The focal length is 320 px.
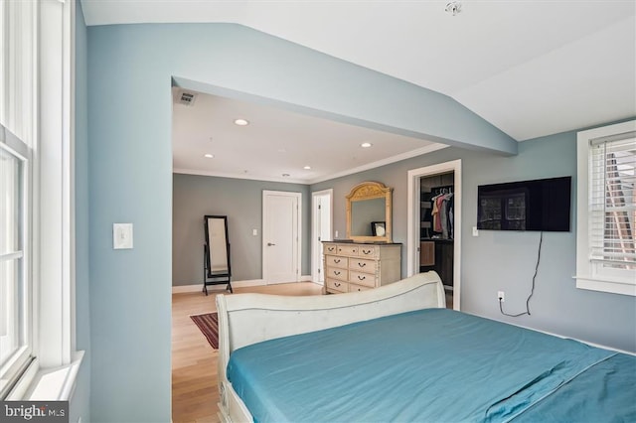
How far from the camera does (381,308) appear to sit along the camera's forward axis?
2320mm

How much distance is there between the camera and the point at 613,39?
1.95m

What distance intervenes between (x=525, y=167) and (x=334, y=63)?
7.92ft

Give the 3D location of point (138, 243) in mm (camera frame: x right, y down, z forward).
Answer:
(-880, 158, 1560)

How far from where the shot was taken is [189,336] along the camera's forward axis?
3.63 metres

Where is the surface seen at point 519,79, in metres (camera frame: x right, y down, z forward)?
(1.54, -1.01, 2.44)

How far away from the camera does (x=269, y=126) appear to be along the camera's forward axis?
136 inches

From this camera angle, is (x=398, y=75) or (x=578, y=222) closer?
(x=398, y=75)

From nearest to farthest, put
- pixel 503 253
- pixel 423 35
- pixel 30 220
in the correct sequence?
pixel 30 220 → pixel 423 35 → pixel 503 253

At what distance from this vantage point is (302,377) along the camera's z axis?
1360mm

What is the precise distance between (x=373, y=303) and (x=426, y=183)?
170 inches

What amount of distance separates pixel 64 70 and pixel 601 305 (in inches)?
154

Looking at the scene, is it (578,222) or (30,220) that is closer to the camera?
(30,220)

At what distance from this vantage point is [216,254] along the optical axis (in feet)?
20.0

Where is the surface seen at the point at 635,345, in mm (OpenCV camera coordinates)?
(2532, 1066, 2535)

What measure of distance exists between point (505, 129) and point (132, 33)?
10.5 feet

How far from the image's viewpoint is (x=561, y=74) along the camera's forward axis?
2297 mm

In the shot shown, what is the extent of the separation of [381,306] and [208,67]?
1.92 m

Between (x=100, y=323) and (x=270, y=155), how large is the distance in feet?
11.7

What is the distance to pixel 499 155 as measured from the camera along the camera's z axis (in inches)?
136

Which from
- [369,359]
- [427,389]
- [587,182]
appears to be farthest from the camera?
[587,182]

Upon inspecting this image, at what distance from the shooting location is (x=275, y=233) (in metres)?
6.94

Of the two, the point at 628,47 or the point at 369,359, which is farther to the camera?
the point at 628,47
